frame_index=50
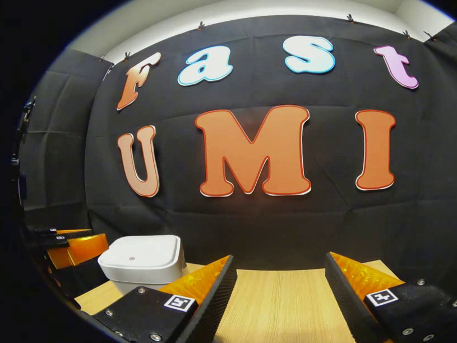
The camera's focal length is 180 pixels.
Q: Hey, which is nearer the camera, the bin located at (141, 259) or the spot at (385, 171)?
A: The bin located at (141, 259) is closest.
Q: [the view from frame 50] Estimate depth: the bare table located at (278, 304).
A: I'd estimate 394 mm.
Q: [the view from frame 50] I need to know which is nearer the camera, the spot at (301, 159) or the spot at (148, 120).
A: Should be the spot at (301, 159).
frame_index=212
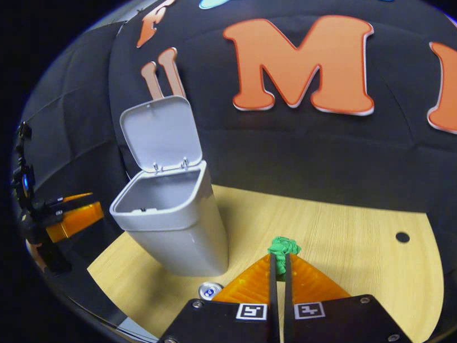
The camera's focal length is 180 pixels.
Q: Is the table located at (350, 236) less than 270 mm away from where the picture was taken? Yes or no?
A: No.
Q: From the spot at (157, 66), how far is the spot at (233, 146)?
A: They're about 451 mm apart.
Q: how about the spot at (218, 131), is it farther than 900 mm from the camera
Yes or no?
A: No.
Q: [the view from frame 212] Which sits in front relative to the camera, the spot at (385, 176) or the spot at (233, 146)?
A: That's the spot at (385, 176).
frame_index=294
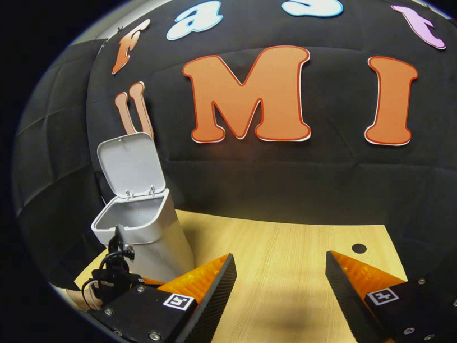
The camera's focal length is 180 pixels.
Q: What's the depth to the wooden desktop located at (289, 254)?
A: 490 mm from the camera.
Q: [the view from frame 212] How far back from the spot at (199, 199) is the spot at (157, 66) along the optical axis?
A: Around 186 mm deeper.
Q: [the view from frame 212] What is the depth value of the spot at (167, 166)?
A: I'd say 468 mm.
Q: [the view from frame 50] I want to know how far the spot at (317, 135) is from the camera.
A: Looks like 483 mm.
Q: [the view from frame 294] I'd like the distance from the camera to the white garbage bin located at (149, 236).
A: I'd estimate 333 mm.
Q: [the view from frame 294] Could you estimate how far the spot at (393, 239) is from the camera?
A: Roughly 474 mm from the viewpoint.
